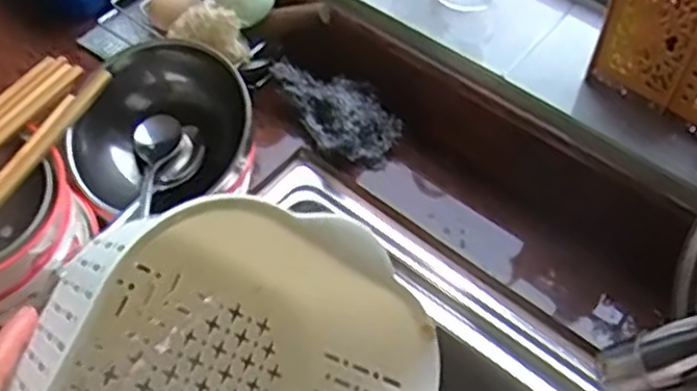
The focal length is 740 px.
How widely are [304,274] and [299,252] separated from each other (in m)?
0.017

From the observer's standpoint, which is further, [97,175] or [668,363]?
[97,175]

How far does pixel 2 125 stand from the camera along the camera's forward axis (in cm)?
45.9

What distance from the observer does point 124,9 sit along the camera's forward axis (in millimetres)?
716

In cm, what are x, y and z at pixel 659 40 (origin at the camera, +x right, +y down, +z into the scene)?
(21.1, -10.5, 50.1)

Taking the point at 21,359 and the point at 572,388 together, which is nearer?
the point at 21,359

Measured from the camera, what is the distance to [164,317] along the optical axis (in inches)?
16.47

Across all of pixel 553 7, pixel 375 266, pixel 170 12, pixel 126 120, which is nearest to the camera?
pixel 375 266

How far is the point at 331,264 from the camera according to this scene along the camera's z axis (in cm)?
46.9

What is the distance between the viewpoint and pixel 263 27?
0.639 meters

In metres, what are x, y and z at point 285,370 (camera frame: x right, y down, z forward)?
(-0.042, 0.116, 0.488)

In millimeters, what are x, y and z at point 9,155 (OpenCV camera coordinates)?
(-208, -25, 453)

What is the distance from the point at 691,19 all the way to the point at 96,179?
41.7 centimetres

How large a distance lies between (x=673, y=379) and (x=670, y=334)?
1.4 cm

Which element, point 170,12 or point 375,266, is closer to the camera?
point 375,266

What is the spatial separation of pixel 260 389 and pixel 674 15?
36.2 cm

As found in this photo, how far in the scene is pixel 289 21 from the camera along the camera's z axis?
64.1cm

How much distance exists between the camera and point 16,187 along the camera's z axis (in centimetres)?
44.0

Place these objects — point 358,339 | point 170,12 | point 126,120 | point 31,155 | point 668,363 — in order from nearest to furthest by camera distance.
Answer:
point 668,363 < point 31,155 < point 358,339 < point 126,120 < point 170,12

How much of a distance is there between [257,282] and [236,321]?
0.091 feet

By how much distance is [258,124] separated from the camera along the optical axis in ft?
2.153

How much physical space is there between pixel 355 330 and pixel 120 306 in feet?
0.523

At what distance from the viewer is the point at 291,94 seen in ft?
2.098
